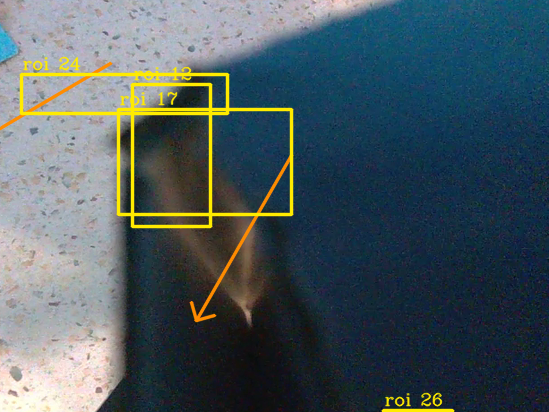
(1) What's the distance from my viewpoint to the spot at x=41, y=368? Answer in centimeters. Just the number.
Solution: 12.8
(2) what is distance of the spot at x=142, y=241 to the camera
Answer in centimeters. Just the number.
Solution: 14.6
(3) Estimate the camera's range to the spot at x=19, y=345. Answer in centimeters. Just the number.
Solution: 12.7
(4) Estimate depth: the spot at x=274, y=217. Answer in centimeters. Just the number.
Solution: 15.6
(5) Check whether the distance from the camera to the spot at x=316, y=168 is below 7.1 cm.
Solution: No
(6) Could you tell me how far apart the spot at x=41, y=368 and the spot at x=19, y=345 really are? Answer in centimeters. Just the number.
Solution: 1.2
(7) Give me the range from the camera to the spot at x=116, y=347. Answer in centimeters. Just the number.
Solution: 13.6
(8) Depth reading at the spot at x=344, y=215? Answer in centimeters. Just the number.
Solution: 15.6
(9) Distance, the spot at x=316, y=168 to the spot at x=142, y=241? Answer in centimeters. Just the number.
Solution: 8.3
